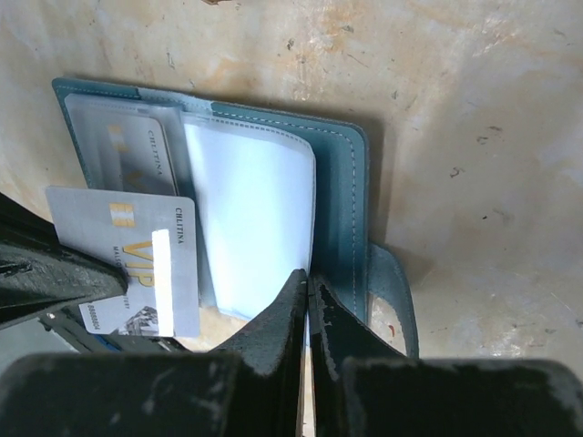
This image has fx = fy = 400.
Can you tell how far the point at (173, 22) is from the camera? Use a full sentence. From the lens, the point at (173, 22) is about 139 mm away.
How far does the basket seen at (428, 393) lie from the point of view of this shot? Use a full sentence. I'd need a view that shows the basket, and this one doesn't.
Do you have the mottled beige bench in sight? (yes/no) Yes.
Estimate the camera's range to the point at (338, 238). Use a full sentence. The range from the camera to the point at (338, 238) is 134 mm.
